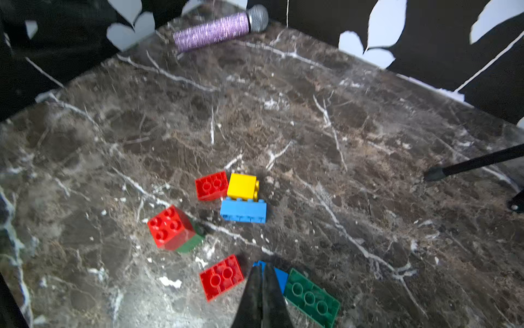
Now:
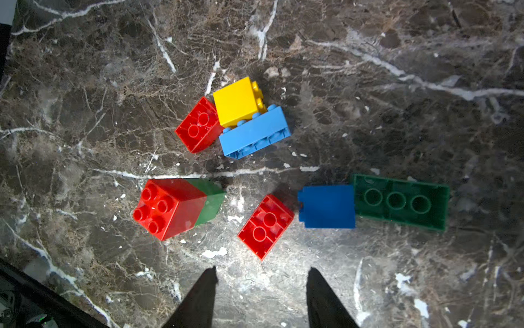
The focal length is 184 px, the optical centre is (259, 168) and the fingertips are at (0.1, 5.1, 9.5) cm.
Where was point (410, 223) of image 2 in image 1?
[313, 320]
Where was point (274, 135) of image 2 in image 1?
[255, 218]
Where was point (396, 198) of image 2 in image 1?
[310, 296]
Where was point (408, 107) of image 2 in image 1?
[335, 243]
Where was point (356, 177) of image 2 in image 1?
[292, 271]
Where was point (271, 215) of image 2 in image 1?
[229, 270]
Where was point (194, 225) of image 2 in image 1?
[175, 250]
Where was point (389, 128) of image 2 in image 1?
[322, 250]
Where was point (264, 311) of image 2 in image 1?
out of view
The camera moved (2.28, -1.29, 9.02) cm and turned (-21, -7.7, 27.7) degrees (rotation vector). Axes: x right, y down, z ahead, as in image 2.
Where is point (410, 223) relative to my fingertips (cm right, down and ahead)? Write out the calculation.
Match in image 1: (313, 320)
Lens distortion: small, but non-square pixels can throw off triangulation
Estimated depth: about 13.8 cm
Right of the camera: about 11.4 cm
Down from the camera: about 3.9 cm
From the fingertips = (right, down, depth) - fingertips = (11.4, 3.9, 13.8) - (0.1, 5.1, 9.5) = (11.3, -1.2, 4.3) cm
Between the fingers? no
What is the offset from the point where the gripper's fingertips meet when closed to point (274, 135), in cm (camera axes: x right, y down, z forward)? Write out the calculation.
Match in image 1: (255, 218)
Lens distortion: small, but non-square pixels can throw off triangulation
Estimated depth: about 17.8 cm
Right of the camera: about 1.5 cm
Down from the camera: about -3.0 cm
From the fingertips = (right, down, depth) - fingertips = (1.5, -3.0, 17.8) - (0.1, 5.1, 9.5) = (1.4, -8.1, 8.3) cm
Between the fingers? no
